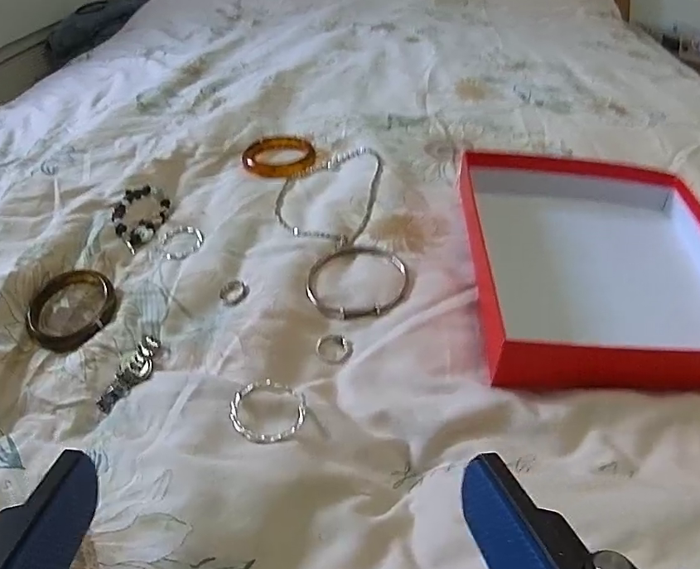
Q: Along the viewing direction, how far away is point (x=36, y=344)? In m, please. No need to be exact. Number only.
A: 0.33
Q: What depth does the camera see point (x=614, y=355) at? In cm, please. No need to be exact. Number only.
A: 24
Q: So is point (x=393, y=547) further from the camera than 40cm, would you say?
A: No
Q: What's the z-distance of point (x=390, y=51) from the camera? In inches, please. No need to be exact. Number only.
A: 32
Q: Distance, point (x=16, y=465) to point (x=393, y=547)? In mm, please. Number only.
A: 213
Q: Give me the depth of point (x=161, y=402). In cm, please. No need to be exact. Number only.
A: 28
